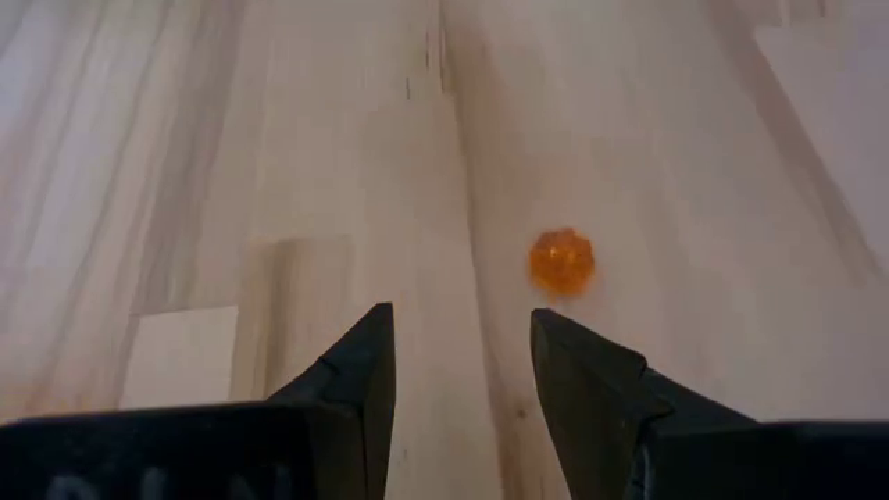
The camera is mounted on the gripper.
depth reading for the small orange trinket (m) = 0.16
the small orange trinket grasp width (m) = 0.02
